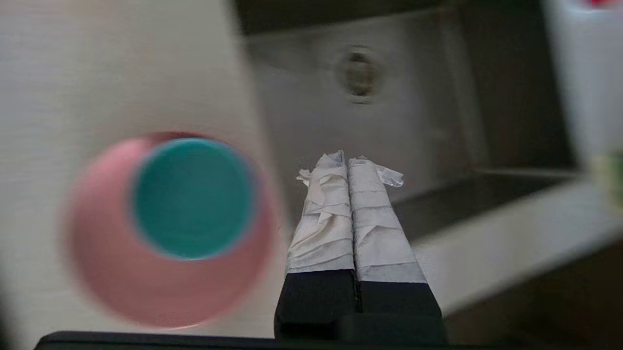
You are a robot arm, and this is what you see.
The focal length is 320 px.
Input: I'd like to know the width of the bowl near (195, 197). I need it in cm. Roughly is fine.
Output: Probably around 11 cm.
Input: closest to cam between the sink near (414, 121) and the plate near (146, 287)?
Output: The plate, by the look of it.
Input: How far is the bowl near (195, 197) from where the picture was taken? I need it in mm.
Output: Estimated at 313 mm.
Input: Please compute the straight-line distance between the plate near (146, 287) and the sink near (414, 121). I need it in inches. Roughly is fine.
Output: Roughly 23 in.
